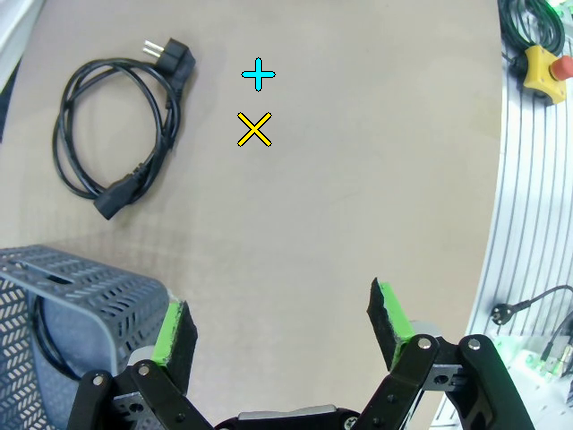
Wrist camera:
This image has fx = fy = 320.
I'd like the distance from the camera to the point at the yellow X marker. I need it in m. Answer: 0.291
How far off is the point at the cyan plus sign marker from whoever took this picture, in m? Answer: 0.287
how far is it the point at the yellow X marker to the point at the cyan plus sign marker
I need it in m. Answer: 0.055
